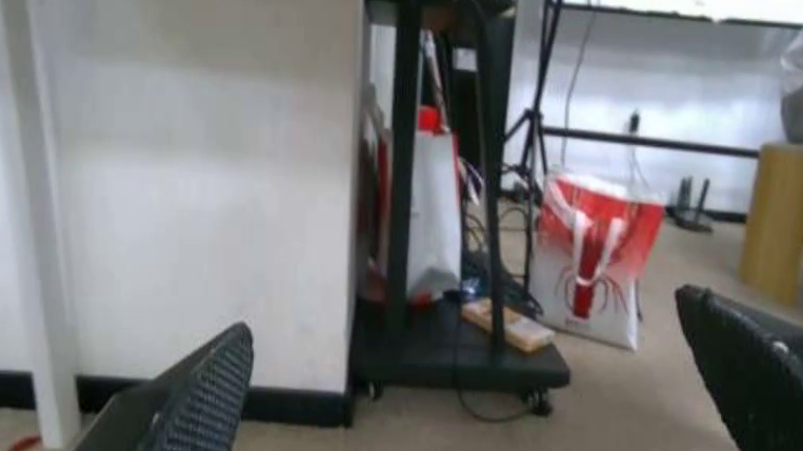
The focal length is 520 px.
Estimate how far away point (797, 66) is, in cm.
181.6
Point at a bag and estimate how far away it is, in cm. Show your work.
Location: (598, 230)
Edges: (535, 248), (642, 269)
Apparent size = sqrt((642 - 535)**2 + (269 - 248)**2) = 109 px
Actual size ~ 26.3 cm
Distance from the camera = focal length * actual size / apparent size = 520 * 26.3 / 109 = 125.5 cm
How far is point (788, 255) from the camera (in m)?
1.81
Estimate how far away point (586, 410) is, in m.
1.02
